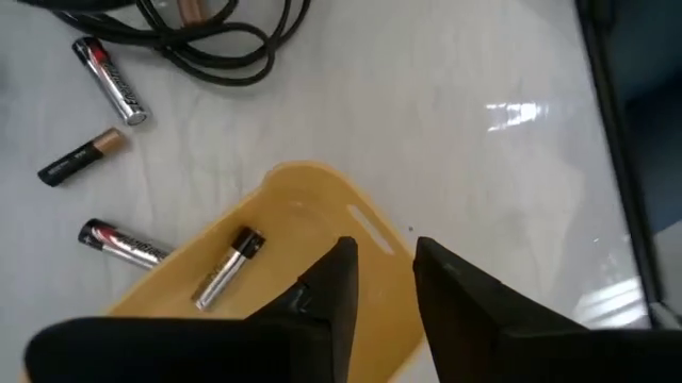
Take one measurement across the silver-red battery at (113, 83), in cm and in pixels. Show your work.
Physical size ≈ 5.2 cm
Edge pixels: (81, 38), (140, 121)
Size in the image = √((140 - 81)² + (121 - 38)²) = 102 px
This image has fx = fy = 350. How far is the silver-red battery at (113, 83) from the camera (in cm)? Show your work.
Distance from the camera = focal length · physical size / size in the image = 350 · 5.2 / 102 = 17.8 cm
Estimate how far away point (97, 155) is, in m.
0.184
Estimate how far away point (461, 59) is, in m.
0.250
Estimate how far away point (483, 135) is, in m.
0.248
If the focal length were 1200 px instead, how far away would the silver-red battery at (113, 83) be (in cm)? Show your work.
Distance from the camera = focal length · physical size / size in the image = 1200 · 5.2 / 102 = 61.2 cm
